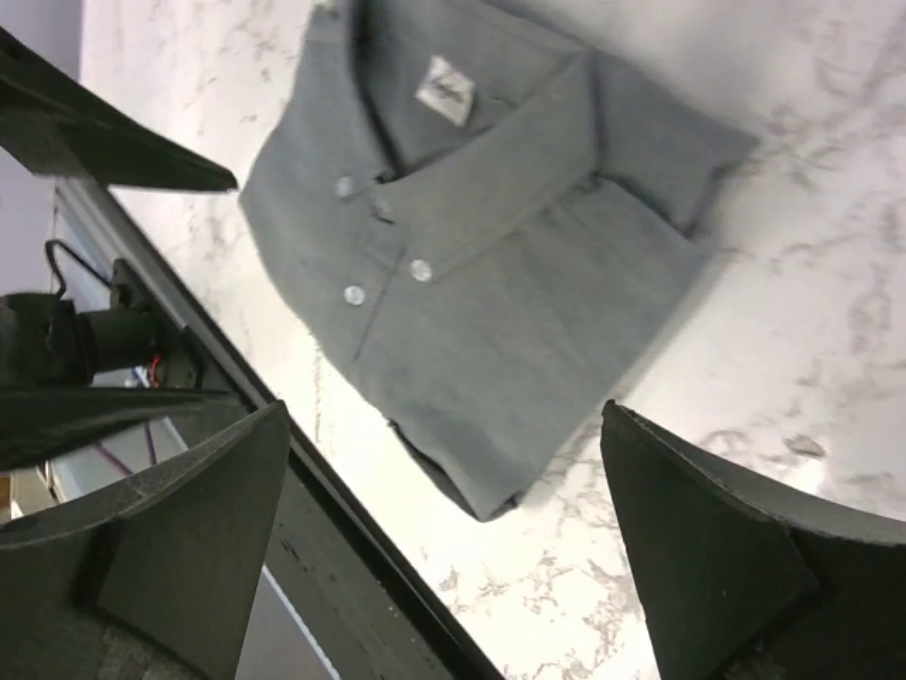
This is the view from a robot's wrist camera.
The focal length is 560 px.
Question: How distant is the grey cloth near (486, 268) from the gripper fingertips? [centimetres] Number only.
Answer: 12.4

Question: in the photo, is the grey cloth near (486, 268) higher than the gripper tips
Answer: yes

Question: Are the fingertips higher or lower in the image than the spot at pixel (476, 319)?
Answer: lower

